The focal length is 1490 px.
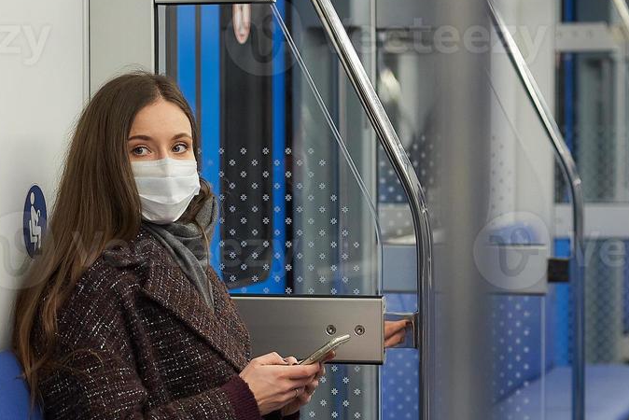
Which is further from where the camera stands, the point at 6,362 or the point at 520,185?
the point at 520,185

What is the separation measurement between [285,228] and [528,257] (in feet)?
4.74

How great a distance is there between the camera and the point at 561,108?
670cm

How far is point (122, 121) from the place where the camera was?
2524mm

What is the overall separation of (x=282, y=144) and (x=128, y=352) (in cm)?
101

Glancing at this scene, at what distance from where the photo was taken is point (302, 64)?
10.1 feet

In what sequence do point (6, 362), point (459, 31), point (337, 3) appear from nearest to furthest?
point (459, 31)
point (6, 362)
point (337, 3)

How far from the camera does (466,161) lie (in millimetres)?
861

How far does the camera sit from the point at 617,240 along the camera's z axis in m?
6.49

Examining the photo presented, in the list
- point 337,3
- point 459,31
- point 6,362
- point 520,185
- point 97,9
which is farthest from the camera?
point 520,185

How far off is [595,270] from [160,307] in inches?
172

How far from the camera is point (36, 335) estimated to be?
247cm

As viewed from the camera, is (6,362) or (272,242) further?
(272,242)

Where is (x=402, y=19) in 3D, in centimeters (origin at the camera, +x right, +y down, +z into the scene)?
(26, -55, 437)

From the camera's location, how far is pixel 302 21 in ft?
12.2

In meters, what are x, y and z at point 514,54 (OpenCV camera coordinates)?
(0.52, -0.41, 3.93)

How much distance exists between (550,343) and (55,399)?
4.00 metres

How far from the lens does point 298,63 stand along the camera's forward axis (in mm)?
3446

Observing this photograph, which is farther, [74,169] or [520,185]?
[520,185]

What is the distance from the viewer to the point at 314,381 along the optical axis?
2.56 metres

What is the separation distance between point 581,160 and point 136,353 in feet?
15.1

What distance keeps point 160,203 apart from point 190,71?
764 mm

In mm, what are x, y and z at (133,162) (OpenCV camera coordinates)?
(-308, -80, 2552)
